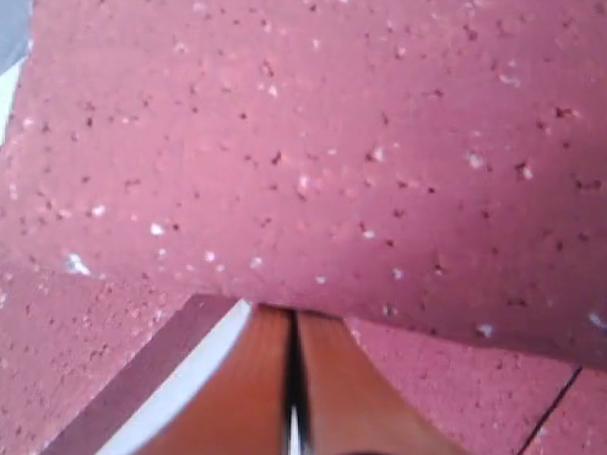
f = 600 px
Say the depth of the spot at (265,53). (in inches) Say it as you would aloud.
four inches

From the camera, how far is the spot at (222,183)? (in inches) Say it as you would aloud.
four inches

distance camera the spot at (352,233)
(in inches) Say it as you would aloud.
four inches

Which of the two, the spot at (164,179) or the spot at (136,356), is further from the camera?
the spot at (136,356)

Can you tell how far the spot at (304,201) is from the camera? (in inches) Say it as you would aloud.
four inches

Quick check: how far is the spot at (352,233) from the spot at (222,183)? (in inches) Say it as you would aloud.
one inch

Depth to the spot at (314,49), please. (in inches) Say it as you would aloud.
four inches

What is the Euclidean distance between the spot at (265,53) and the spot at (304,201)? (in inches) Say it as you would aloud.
one inch

